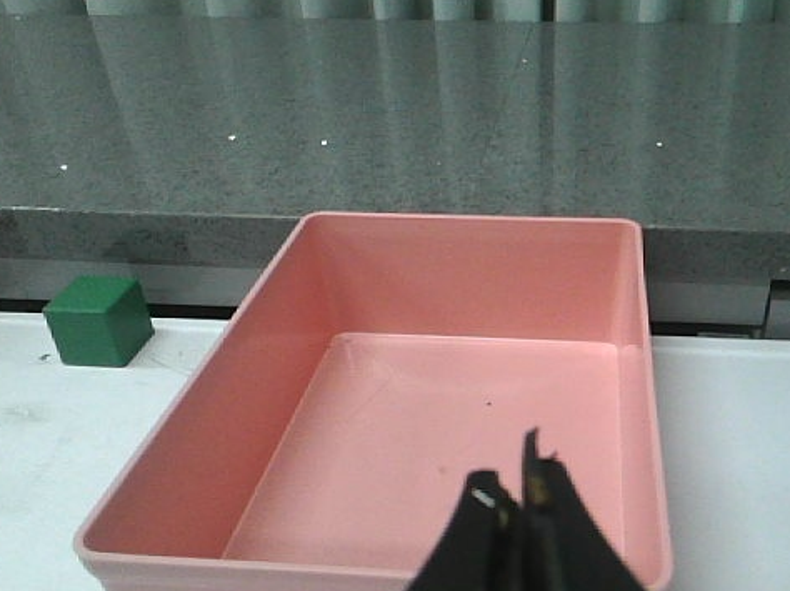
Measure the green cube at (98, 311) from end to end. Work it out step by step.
Real size: about 6.6 cm
Edges: (98, 277), (98, 365)
Size in pixels = 365 - 277 = 88 px
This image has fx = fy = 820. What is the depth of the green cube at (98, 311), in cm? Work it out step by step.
Depth = focal length * real size / size in pixels = 820 * 6.6 / 88 = 61.5 cm
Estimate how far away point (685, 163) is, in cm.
68.3
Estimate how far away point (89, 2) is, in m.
1.188
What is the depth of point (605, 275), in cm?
58.3
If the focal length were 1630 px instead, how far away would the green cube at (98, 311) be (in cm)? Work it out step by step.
Depth = focal length * real size / size in pixels = 1630 * 6.6 / 88 = 122.2 cm
